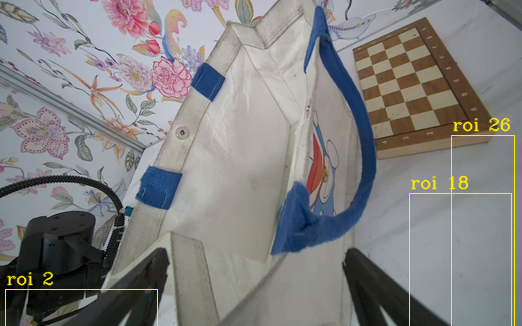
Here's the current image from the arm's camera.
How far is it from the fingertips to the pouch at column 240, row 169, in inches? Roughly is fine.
approx. 7 in

